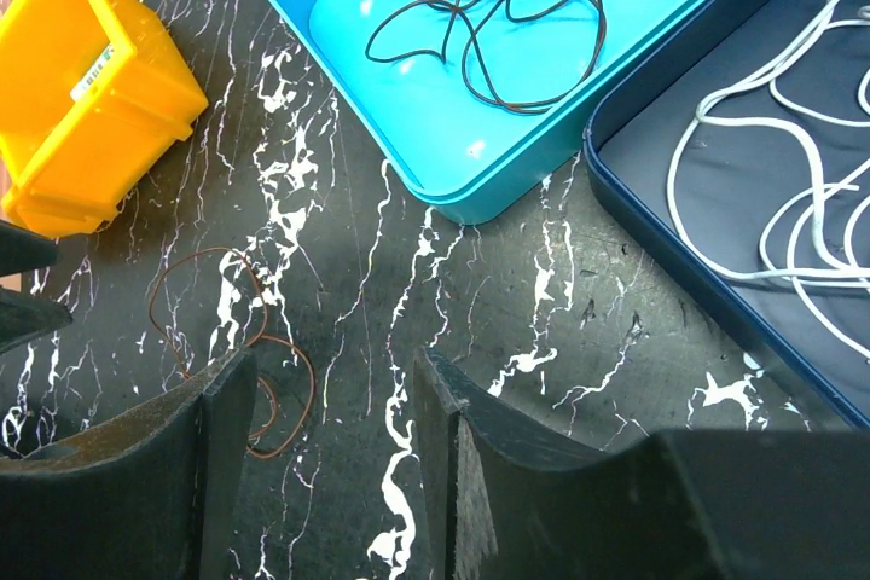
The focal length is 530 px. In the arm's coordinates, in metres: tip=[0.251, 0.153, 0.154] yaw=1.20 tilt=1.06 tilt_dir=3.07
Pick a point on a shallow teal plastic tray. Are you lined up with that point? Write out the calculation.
Shallow teal plastic tray: pixel (462, 154)
Where the gripper would land if lowered straight down: (468, 355)
Error right in the image ≈ 0.002 m
Error up in the image ≈ 0.107 m
Image right, in the arm's axes = (cos(yaw), sin(yaw)) = (cos(1.20), sin(1.20)) = (0.362, 0.932)
Image up, in the arm's axes = (-sin(yaw), cos(yaw)) = (-0.932, 0.362)
Move = error right · image right + error up · image up = 0.002 · (0.362, 0.932) + 0.107 · (-0.932, 0.362) = (-0.099, 0.041) m
New position = tip + move = (0.251, 0.153) + (-0.099, 0.041) = (0.152, 0.194) m
Distance to move = √((-0.099)² + 0.041²) = 0.107 m
Lined up (within 0.02 m)? 0.107 ≥ 0.02, so no
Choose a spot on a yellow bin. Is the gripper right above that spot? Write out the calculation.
Yellow bin: pixel (132, 97)
Where the gripper would land if lowered straight down: (468, 355)
Error right in the image ≈ -0.183 m
Error up in the image ≈ 0.158 m
Image right, in the arm's axes = (cos(yaw), sin(yaw)) = (cos(1.20), sin(1.20)) = (0.362, 0.932)
Image up, in the arm's axes = (-sin(yaw), cos(yaw)) = (-0.932, 0.362)
Move = error right · image right + error up · image up = -0.183 · (0.362, 0.932) + 0.158 · (-0.932, 0.362) = (-0.214, -0.113) m
New position = tip + move = (0.251, 0.153) + (-0.214, -0.113) = (0.037, 0.040) m
Distance to move = √((-0.214)² + (-0.113)²) = 0.242 m
Lined up (within 0.02 m)? 0.242 ≥ 0.02, so no
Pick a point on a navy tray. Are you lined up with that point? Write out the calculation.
Navy tray: pixel (743, 172)
Where the gripper would land if lowered straight down: (468, 355)
Error right in the image ≈ 0.124 m
Error up in the image ≈ 0.076 m
Image right, in the arm's axes = (cos(yaw), sin(yaw)) = (cos(1.20), sin(1.20)) = (0.362, 0.932)
Image up, in the arm's axes = (-sin(yaw), cos(yaw)) = (-0.932, 0.362)
Move = error right · image right + error up · image up = 0.124 · (0.362, 0.932) + 0.076 · (-0.932, 0.362) = (-0.026, 0.143) m
New position = tip + move = (0.251, 0.153) + (-0.026, 0.143) = (0.225, 0.296) m
Distance to move = √((-0.026)² + 0.143²) = 0.145 m
Lined up (within 0.02 m)? 0.145 ≥ 0.02, so no
